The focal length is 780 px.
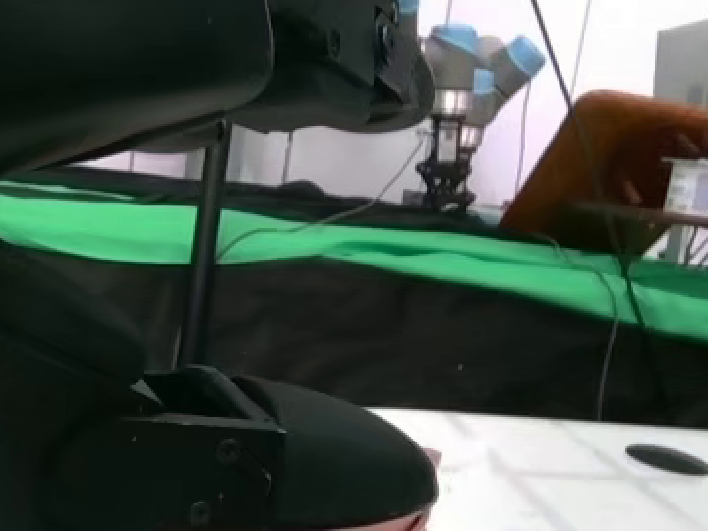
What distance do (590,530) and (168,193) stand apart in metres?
0.837

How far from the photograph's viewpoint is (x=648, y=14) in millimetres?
2165

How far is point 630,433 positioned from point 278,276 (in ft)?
1.267

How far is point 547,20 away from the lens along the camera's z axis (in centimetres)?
211.4

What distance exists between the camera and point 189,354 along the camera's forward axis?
0.781 m

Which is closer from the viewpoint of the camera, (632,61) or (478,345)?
(478,345)

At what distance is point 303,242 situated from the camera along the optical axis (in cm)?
88.6

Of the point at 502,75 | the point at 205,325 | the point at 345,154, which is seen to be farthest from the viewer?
the point at 345,154

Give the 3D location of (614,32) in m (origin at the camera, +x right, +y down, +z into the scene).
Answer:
(0.688, -0.619, 2.153)

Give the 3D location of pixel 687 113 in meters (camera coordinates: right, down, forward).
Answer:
(0.412, -0.189, 1.009)

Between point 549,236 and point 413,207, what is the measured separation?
229 mm

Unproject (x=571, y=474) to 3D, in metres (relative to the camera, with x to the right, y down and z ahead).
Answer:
(0.144, 0.140, 0.527)

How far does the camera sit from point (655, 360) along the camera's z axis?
0.886 metres

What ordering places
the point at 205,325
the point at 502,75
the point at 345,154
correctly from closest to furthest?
the point at 205,325, the point at 502,75, the point at 345,154

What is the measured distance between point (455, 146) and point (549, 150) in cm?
19.5

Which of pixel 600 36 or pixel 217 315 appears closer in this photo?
pixel 217 315

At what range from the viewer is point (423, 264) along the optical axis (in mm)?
851

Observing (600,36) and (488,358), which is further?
(600,36)

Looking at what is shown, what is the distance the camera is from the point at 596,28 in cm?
214.2

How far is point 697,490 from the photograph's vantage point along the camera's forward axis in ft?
1.742

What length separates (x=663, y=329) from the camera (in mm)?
879

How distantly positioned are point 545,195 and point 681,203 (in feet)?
0.900

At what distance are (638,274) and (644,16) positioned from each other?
4.796 ft
